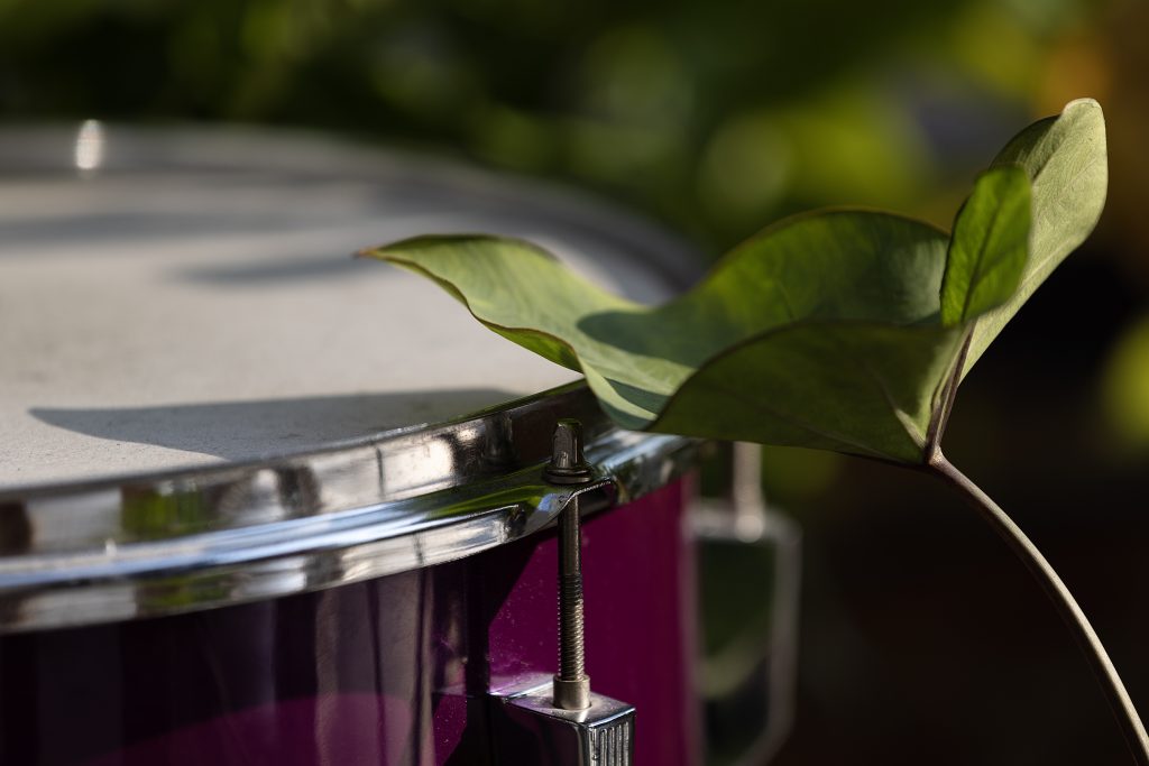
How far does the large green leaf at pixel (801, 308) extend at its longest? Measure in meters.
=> around 0.12 m
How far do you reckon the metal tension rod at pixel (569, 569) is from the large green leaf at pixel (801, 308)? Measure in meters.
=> around 0.06 m
